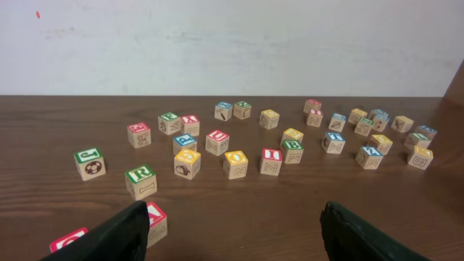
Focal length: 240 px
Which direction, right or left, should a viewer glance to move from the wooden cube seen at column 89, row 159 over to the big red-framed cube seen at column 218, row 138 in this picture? right
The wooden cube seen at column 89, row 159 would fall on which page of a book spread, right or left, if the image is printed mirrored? right
